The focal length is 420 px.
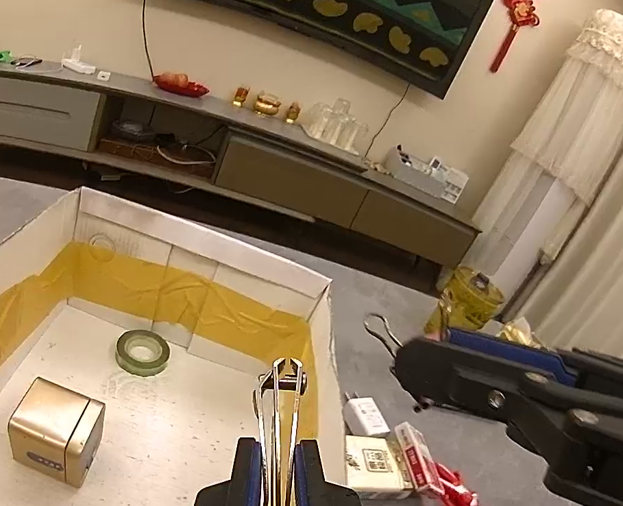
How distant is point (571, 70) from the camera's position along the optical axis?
1.580 metres

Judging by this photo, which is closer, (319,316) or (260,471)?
(260,471)

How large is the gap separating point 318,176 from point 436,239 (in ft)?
2.021

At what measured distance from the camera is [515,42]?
178.2cm

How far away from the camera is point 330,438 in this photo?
0.209 meters

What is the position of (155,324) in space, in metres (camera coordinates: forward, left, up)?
(0.360, 0.142, -0.062)

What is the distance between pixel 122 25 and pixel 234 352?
1708 mm

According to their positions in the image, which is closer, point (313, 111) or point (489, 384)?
point (489, 384)

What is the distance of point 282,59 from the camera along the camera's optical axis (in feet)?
5.604

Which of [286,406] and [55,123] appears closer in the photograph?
[286,406]

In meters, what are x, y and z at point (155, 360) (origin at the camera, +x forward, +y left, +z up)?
(0.332, 0.132, -0.089)

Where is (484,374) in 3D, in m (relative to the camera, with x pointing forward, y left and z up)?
(0.116, -0.053, -0.034)

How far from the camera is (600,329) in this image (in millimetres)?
1578

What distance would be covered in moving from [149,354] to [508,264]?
1.893m

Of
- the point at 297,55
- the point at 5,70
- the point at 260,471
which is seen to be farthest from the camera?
the point at 297,55

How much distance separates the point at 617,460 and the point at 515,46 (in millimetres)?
2282

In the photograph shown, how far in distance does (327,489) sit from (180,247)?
0.271m

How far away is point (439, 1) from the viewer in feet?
5.085

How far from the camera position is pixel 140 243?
32.5 centimetres

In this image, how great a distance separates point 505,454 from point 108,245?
1.644 ft

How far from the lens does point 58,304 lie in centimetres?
32.8

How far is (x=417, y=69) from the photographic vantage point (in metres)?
1.712

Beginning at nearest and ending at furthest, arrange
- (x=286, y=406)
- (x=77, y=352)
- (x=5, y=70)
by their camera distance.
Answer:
1. (x=286, y=406)
2. (x=77, y=352)
3. (x=5, y=70)
